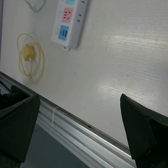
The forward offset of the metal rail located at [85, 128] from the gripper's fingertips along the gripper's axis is 5 cm.
